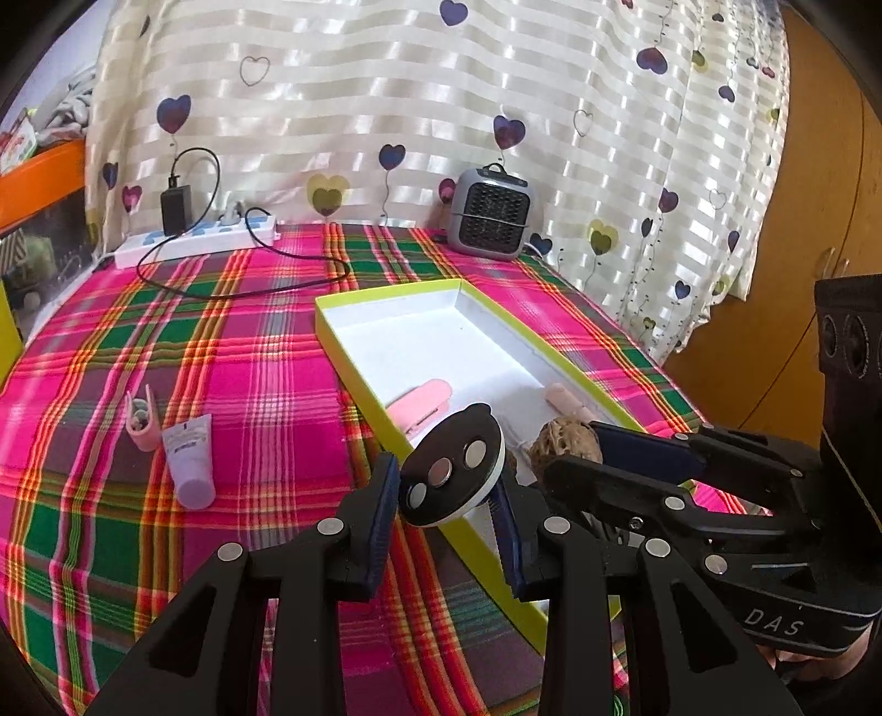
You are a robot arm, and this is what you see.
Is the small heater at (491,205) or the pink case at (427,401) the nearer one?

pink case

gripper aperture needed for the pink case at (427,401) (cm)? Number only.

2.0

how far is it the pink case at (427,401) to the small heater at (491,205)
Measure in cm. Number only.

35.8

